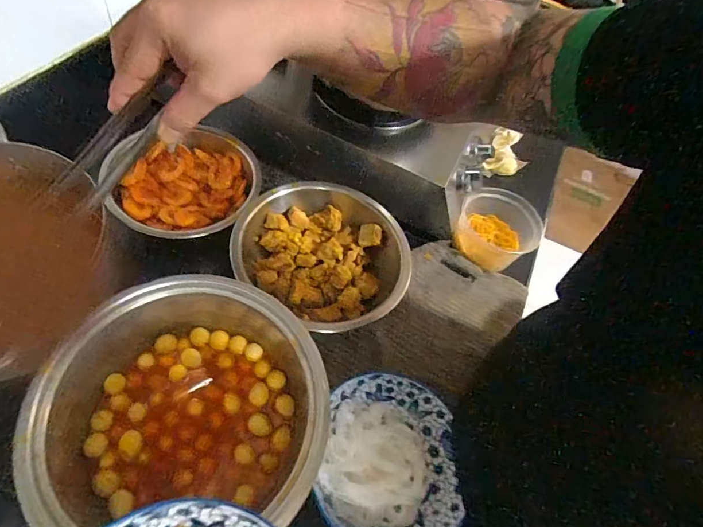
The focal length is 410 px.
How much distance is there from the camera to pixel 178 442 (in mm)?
447

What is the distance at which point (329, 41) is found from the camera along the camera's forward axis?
0.276 metres

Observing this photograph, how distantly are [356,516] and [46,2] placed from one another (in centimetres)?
91.9

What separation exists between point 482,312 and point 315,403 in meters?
0.340

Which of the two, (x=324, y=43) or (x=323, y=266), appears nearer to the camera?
(x=324, y=43)

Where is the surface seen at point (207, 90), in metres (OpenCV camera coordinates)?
(-0.095, -0.114, 0.262)

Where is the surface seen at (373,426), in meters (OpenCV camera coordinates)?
(0.024, 0.188, 0.482)

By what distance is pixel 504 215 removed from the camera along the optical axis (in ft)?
2.378

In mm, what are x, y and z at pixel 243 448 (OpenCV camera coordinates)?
(-122, 207, 461)

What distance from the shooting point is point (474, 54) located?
0.315 metres

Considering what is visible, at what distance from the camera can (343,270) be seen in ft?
1.963

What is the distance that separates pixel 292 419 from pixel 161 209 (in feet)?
1.169

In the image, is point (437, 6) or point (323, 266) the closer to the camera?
point (437, 6)

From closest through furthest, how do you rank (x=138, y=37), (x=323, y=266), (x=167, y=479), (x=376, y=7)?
(x=138, y=37), (x=376, y=7), (x=167, y=479), (x=323, y=266)

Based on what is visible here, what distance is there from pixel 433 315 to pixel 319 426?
0.279 metres

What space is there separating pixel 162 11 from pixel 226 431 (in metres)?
0.413

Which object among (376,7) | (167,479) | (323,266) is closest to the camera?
(376,7)

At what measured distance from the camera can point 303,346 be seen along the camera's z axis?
0.442 metres

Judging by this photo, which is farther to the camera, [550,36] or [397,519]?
[397,519]

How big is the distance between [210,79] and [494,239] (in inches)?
22.29

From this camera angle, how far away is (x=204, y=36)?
0.814 ft

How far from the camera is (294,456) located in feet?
1.527

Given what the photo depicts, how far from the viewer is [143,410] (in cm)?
45.4
